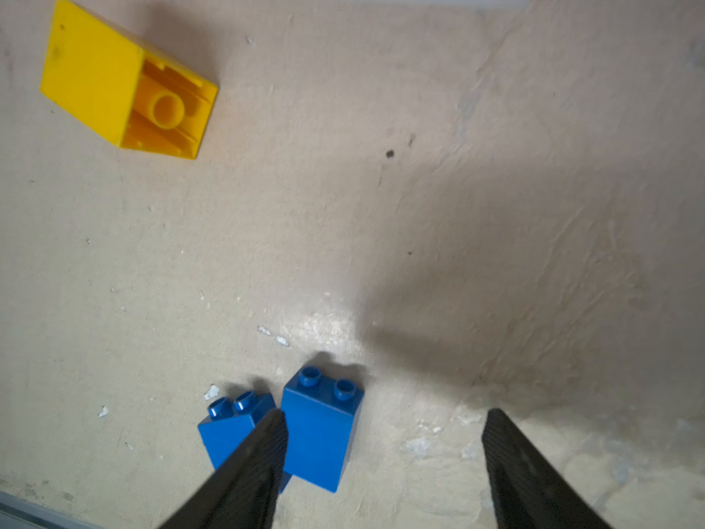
Would sliding the smaller slope-topped blue brick at (226, 430) a little rightward in the image bring it nearer to the yellow square brick at (105, 78)? no
To push the yellow square brick at (105, 78) away from the loose blue studded plastic brick at (323, 430), should I put my hand on the right or left side of the yellow square brick at (105, 78), as seen from the camera? right
Turn the image upside down: which of the loose blue studded plastic brick at (323, 430) or the yellow square brick at (105, 78) would now appear lower? the yellow square brick
If I push the smaller slope-topped blue brick at (226, 430) from its left side, will it move away from the centre or toward the centre of the photo? toward the centre
